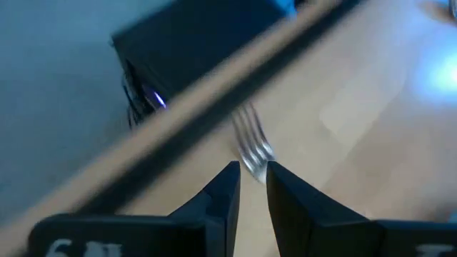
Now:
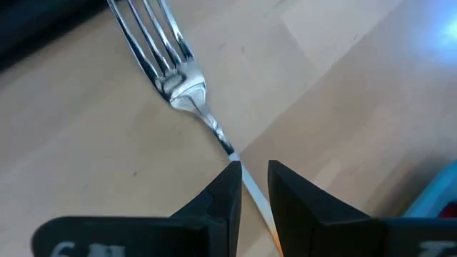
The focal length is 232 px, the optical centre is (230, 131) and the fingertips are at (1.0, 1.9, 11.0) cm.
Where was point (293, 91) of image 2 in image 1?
[331, 164]
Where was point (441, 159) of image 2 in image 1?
[452, 204]
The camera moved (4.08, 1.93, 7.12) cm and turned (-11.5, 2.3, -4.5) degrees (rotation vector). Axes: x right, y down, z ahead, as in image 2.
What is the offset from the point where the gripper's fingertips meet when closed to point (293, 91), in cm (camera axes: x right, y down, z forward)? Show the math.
Match in image 1: (331, 164)
Lens distortion: small
Corrected for the turn = (331, 164) rotated by (11.5, -2.3, 4.5) degrees = (318, 124)
Parallax in y = 124 - 91 = 33 px
Pixels from centre = 124 - 131 = -7 px
Depth = (focal length * move down - pixels from centre * move ahead) / parallax = (232 * 1.93 - (-7) * 7.12) / 33 = (447.76 - (-49.84)) / 33 = 497.6 / 33 = 15.1 cm
Right of the camera = (x - centre x) * depth / focal length = (293 - 230) * 15.1 / 232 = 4.1 cm
Down from the camera = (y - centre y) * depth / focal length = (91 - 131) * 15.1 / 232 = -2.6 cm
From the fingertips = (right, down, depth) - fingertips = (4.1, -2.6, 15.1) - (1.0, 1.9, 11.0) = (3.1, -4.5, 4.1) cm
If I closed now, would that point be between the fingertips? no
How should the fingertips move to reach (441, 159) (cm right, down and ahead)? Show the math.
Match in image 1: (452, 204)
Lens distortion: small
Corrected for the turn = (452, 204) rotated by (11.5, -2.3, 4.5) degrees = (421, 169)
Parallax in x = 421 - 441 = -20 px
Pixels from centre = 421 - 230 = 191 px
Depth = (focal length * move right - pixels from centre * move ahead) / parallax = (232 * 4.08 - 191 * 7.12) / (-20) = (946.56 - 1359.92) / (-20) = -413.36 / (-20) = 20.7 cm
Right of the camera ≈ 19.2 cm
Down from the camera ≈ 2.5 cm
From the fingertips = (right, down, depth) - fingertips = (19.2, 2.5, 20.7) - (1.0, 1.9, 11.0) = (18.2, 0.6, 9.7) cm
If I closed now, would that point be between the fingertips? no
